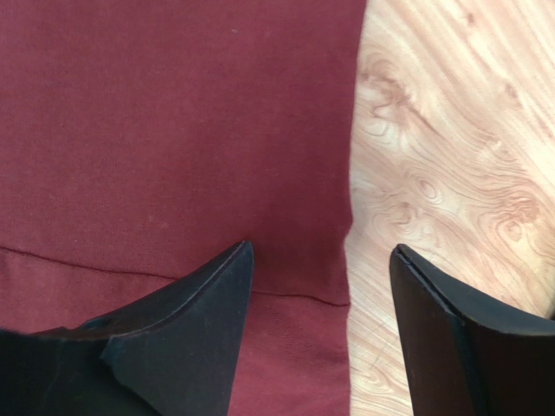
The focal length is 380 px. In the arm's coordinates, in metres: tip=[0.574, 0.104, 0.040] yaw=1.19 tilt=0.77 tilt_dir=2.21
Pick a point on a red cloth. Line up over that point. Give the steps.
Red cloth: pixel (153, 111)
Where the gripper would land: (306, 241)
Offset right in the picture ≈ -0.054 m
Offset up in the picture ≈ 0.055 m
Picture right, in the arm's axes = (cos(yaw), sin(yaw)) = (cos(1.19), sin(1.19)) = (0.372, 0.928)
Picture up, in the arm's axes = (-sin(yaw), cos(yaw)) = (-0.928, 0.372)
Move = offset right × picture right + offset up × picture up = -0.054 × (0.372, 0.928) + 0.055 × (-0.928, 0.372) = (-0.071, -0.030) m
Goal = tip + move = (0.574, 0.104) + (-0.071, -0.030) = (0.503, 0.074) m
Distance to move = √((-0.071)² + (-0.030)²) = 0.077 m
Lined up already (within 0.02 m)? 0.077 ≥ 0.02, so no
